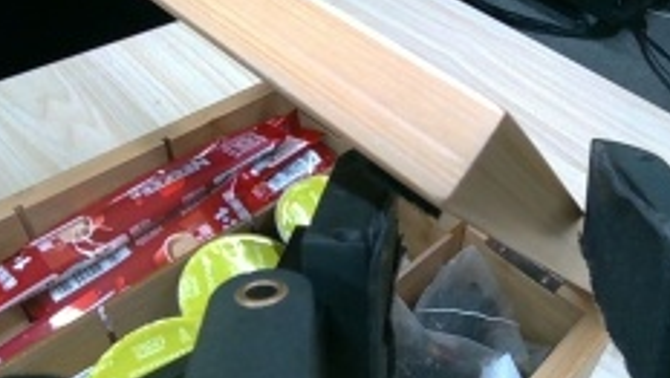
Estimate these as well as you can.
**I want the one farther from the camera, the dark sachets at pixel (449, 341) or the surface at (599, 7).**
The surface at (599, 7) is farther.

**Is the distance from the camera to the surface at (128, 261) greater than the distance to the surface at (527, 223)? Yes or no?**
Yes.

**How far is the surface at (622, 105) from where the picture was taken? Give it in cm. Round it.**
I'd estimate 48 centimeters.

